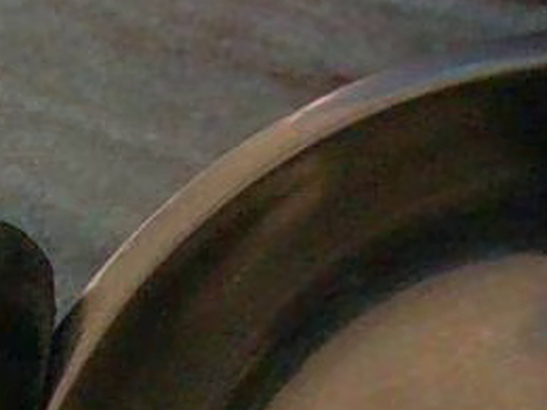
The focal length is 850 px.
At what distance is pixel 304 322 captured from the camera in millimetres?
114

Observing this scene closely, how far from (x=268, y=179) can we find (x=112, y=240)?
4.0 centimetres

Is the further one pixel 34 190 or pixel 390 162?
pixel 34 190

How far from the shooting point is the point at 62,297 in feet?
0.43

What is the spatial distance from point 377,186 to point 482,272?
1.9 cm

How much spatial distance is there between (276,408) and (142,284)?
25 mm

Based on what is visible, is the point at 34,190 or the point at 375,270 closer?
the point at 375,270

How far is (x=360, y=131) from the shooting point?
10.7 centimetres

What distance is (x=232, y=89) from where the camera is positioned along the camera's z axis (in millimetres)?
152

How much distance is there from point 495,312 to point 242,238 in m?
0.04

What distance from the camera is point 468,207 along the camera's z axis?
11.3cm

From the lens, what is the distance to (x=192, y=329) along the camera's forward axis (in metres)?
0.11

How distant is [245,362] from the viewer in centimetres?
11.1

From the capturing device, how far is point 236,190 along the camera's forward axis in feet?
0.35

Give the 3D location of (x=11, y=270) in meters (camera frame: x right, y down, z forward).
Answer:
(-0.027, 0.007, 0.087)

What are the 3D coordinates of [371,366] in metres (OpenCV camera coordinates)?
(0.013, 0.021, 0.112)

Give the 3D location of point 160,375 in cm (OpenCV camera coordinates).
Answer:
(-1.4, 2.1, 10.4)

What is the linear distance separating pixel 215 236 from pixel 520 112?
0.134ft

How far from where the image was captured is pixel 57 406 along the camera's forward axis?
0.09m

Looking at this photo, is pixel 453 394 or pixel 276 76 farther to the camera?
pixel 276 76

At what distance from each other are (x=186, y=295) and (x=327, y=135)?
0.088 feet
